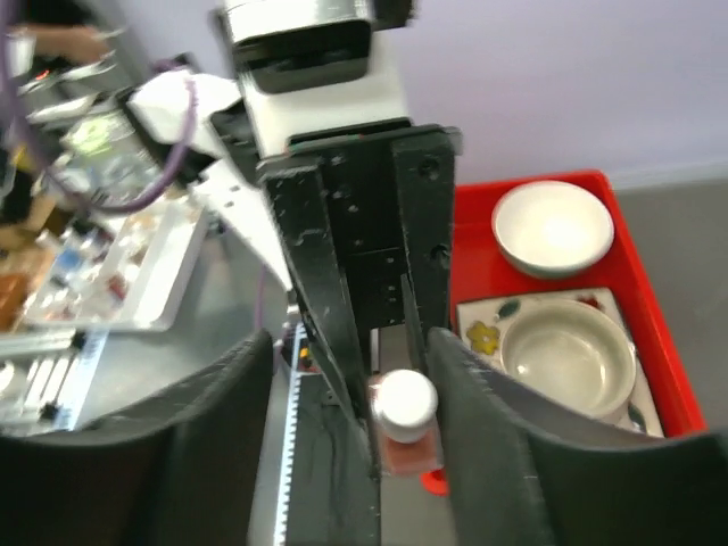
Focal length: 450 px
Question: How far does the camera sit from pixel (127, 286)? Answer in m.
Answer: 0.770 m

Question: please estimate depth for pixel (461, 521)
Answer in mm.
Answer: 105 mm

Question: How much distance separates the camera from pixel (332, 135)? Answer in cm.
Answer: 17.2 cm

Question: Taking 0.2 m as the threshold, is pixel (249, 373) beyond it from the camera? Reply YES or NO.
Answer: NO

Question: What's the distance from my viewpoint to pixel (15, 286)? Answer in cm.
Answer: 79.7 cm

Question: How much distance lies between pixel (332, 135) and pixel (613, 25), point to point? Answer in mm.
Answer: 606 mm

